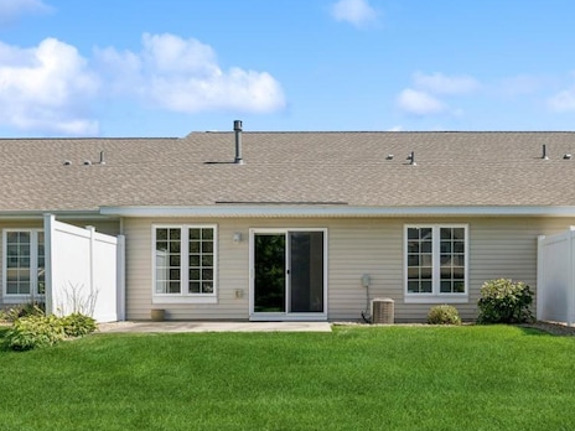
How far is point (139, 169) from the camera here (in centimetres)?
2212

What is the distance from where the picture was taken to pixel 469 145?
77.3 feet

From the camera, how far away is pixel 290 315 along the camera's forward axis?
18890mm

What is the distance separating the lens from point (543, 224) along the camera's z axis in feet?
60.8

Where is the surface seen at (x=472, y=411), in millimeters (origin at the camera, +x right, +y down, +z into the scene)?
(2214, 2348, 10531)

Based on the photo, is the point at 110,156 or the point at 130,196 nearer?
the point at 130,196

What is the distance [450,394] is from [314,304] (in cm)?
800

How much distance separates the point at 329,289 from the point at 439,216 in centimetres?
279

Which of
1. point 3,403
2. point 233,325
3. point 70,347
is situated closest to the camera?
point 3,403

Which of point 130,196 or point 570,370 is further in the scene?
point 130,196

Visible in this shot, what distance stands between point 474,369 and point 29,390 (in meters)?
5.98

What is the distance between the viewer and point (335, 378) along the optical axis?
1191 centimetres

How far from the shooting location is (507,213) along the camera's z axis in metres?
18.2

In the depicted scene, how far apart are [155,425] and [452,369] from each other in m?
4.26

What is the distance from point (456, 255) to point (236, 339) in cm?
630

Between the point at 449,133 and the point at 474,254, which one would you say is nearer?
the point at 474,254

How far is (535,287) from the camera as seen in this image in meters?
18.4

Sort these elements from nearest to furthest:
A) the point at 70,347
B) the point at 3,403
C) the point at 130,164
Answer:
the point at 3,403 → the point at 70,347 → the point at 130,164

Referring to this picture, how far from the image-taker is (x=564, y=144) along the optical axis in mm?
23486

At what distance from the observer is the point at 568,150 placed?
2291 centimetres

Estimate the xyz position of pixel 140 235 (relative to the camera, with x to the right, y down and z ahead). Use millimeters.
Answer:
(-3097, 431, 18813)

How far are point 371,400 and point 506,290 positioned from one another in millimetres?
6916

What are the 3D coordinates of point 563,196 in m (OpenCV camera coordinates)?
(6.02, -0.42, 19.14)
